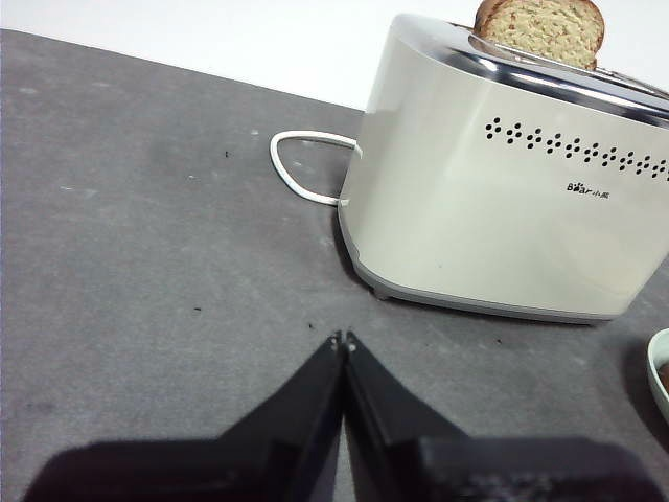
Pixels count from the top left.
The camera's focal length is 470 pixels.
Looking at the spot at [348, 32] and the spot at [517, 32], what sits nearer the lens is the spot at [517, 32].
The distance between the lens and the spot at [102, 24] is 66.7 cm.
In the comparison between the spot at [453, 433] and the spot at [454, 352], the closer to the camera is the spot at [453, 433].
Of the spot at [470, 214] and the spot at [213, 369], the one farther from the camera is the spot at [470, 214].
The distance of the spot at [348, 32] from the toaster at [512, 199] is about 52.1 cm.
